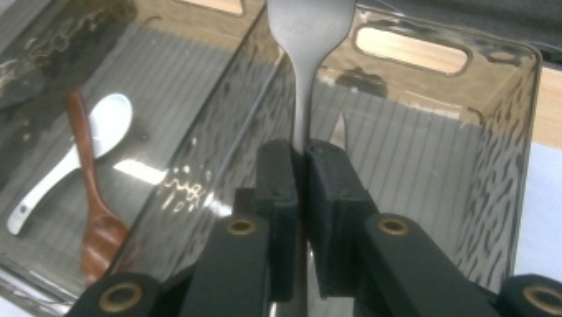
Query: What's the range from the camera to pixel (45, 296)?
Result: around 8.6 inches
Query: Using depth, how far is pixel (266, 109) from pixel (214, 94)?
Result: around 1.4 inches
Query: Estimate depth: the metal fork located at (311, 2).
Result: around 4.1 inches
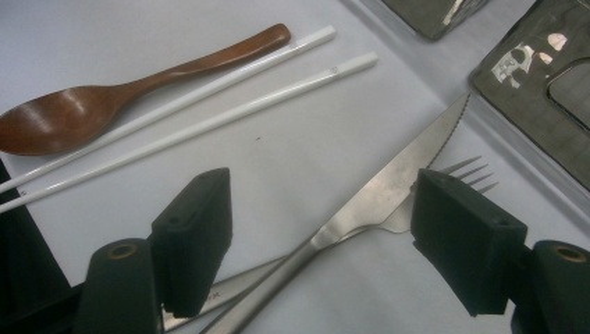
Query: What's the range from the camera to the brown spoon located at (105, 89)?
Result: around 7.1 inches
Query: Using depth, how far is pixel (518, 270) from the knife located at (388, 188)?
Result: around 3.9 inches
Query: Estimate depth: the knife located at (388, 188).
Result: around 6.4 inches
